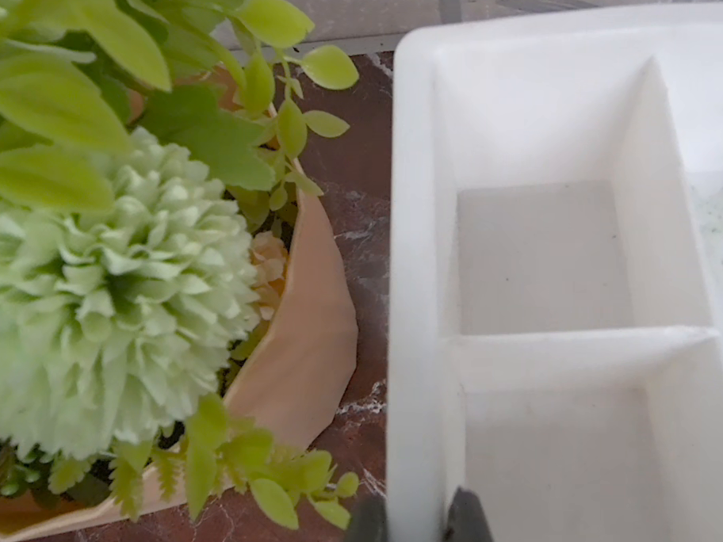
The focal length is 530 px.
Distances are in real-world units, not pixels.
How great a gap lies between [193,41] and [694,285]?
0.460ft

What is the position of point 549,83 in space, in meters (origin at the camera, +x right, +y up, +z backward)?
(0.048, 0.044, -0.127)

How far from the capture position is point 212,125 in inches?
6.29

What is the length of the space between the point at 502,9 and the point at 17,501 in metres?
0.458

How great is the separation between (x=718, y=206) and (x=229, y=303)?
0.143m

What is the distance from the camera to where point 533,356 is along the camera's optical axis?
119 millimetres

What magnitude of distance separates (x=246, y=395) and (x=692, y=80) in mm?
169

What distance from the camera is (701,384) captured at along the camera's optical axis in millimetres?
110

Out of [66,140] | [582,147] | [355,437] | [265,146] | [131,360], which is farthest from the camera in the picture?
[355,437]

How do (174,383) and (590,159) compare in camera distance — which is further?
(590,159)

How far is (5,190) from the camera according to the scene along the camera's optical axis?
0.317ft

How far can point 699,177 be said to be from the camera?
0.508 ft

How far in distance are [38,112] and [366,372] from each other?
1.000ft

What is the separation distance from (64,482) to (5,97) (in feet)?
0.370

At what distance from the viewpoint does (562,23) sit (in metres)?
0.116

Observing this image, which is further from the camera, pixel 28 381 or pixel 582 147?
pixel 582 147

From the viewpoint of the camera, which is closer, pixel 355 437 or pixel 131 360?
pixel 131 360

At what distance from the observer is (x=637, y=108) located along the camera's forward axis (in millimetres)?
132

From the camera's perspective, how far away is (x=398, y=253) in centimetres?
10.6

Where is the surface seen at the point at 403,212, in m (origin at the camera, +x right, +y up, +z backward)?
(0.009, 0.011, -0.108)

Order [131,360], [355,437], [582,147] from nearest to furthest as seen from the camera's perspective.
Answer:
[131,360]
[582,147]
[355,437]

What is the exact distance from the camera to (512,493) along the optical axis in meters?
0.140

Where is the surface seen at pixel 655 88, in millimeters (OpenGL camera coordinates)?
(72, 42, -121)
